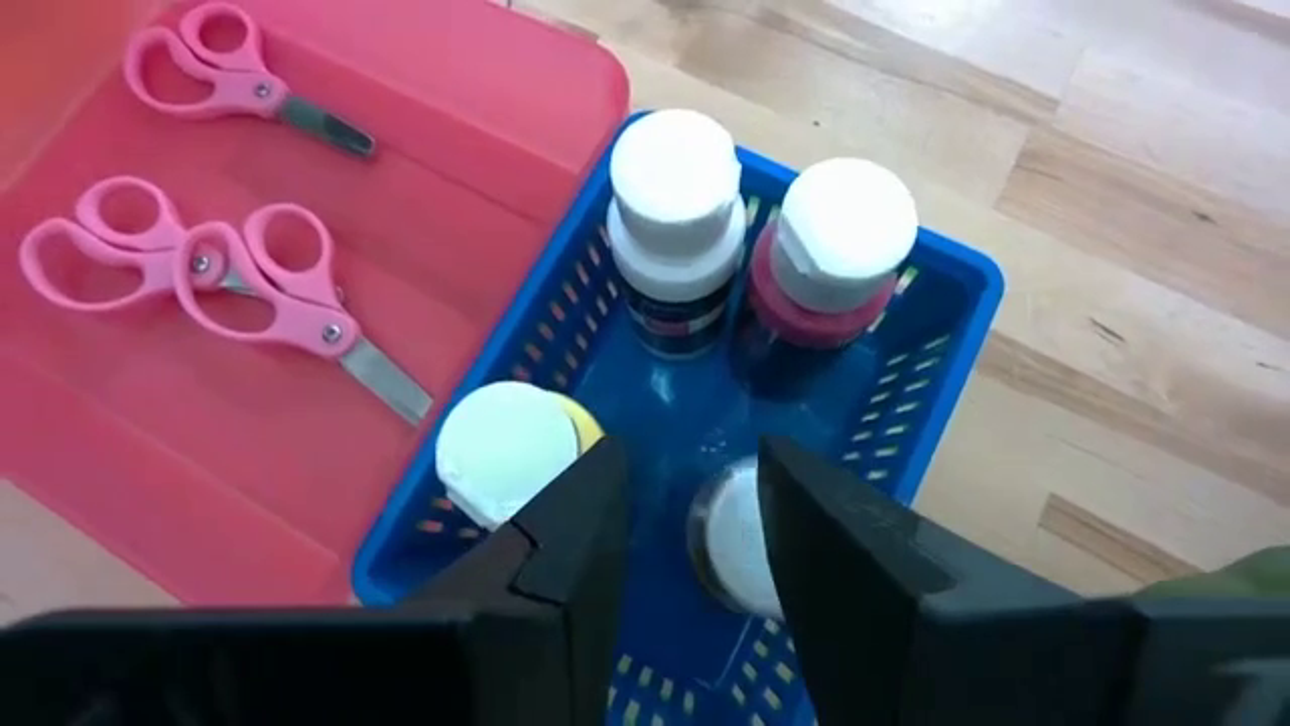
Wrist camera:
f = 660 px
gripper aperture needed for the white cap near (849, 214), in millimeters? Just the number.

31

Nearer to camera: the white bottle near (678, 214), or the blue tray?

white bottle

Measure the blue tray near (706, 668) to the white bottle near (678, 214), straight line. Answer in millimeters. Just the number.

143

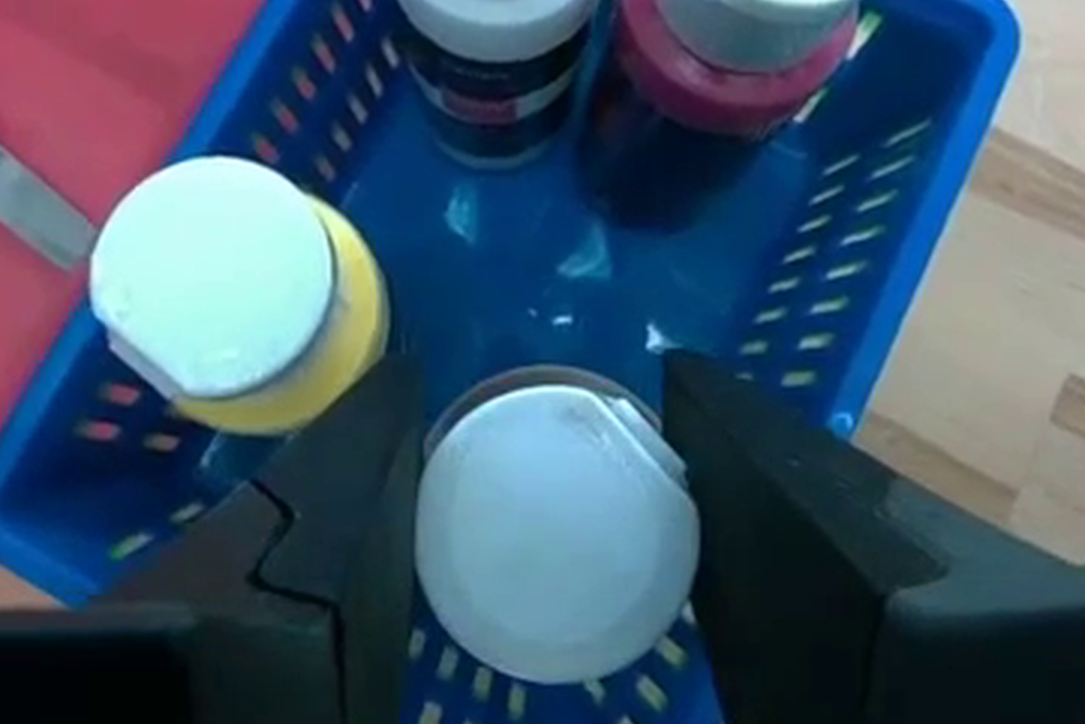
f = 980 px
Nearer to camera: the white cap near (214, 271), or the blue tray?

white cap

Measure the white cap near (214, 271) to the blue tray near (776, 286), straight line. Answer in millimeters. Just the number.

126

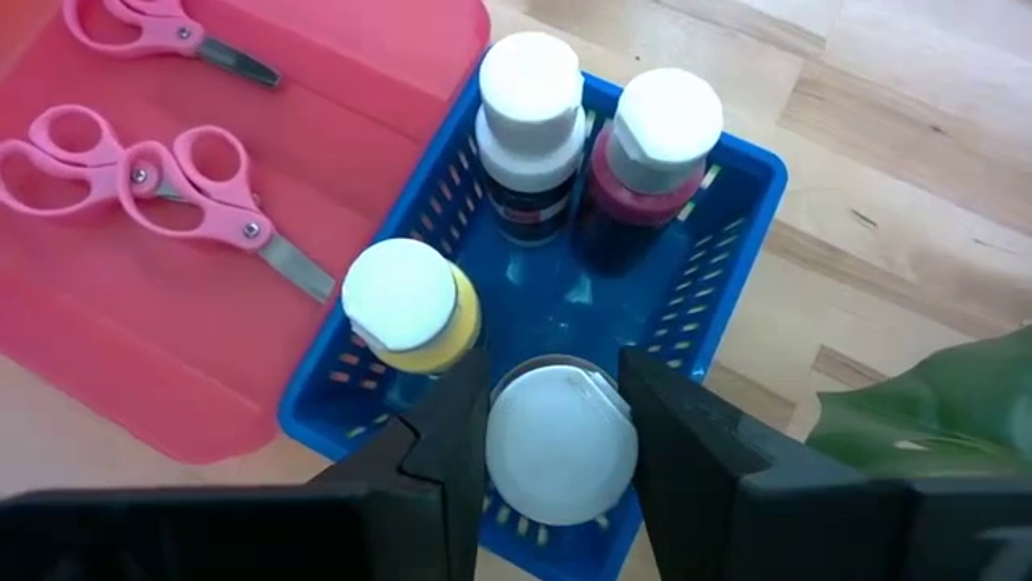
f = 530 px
Nearer to camera: the blue tray, or the white bottle near (532, 126)?

white bottle

Measure the white bottle near (532, 126) to the white cap near (399, 296), straight line. Answer in millimeters. Just the number.

54

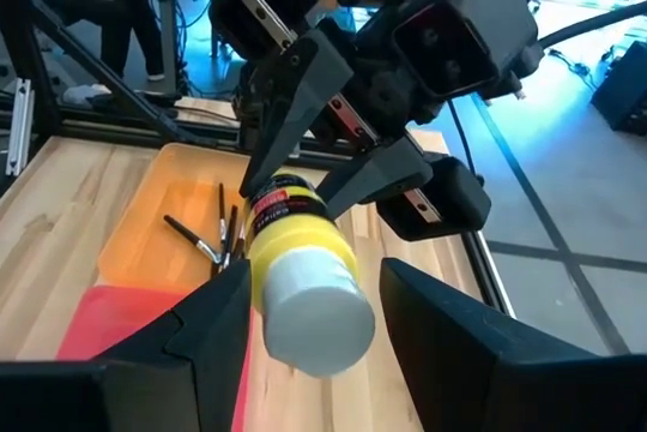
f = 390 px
Nearer to camera: the white cap near (319, 313), or the orange tray near (151, 259)?

white cap

Measure the orange tray near (151, 259) to the white cap near (319, 313), straight line. Answer in millimeters. Just the number.

487

